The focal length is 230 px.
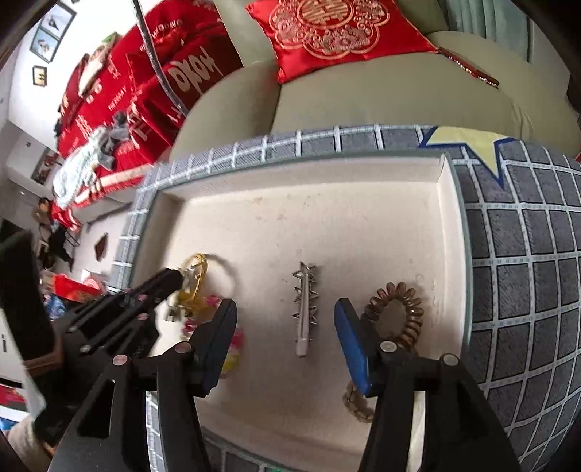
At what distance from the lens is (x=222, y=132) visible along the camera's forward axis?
38.6 cm

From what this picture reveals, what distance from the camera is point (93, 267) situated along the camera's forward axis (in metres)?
1.499

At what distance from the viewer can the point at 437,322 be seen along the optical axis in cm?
11.0

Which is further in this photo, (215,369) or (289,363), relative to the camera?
(289,363)

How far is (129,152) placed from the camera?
2.511ft

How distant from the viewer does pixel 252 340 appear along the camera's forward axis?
0.151 metres

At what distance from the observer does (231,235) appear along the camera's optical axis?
0.638 ft

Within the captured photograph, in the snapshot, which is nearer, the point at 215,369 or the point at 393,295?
the point at 215,369

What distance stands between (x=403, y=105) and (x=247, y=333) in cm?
38.0

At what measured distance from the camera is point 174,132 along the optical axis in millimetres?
605

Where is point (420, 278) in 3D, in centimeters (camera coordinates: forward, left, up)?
(12.5, -8.4, -2.6)

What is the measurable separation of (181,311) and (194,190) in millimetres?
125

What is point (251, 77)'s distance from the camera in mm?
482

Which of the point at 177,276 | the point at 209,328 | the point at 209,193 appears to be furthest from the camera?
the point at 209,193

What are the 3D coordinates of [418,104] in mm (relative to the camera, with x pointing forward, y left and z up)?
(273, -207, 216)

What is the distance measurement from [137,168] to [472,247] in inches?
43.34

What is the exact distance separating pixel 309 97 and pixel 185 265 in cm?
39.3

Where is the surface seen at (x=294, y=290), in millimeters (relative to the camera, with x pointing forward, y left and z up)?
(154, -3, -38)

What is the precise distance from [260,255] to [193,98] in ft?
2.565

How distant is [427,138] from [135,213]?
1.314 feet

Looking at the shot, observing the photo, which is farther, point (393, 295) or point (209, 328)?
point (393, 295)

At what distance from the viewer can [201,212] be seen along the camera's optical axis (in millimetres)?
224

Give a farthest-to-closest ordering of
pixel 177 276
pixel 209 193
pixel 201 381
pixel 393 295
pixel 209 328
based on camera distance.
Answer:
1. pixel 209 193
2. pixel 177 276
3. pixel 393 295
4. pixel 209 328
5. pixel 201 381
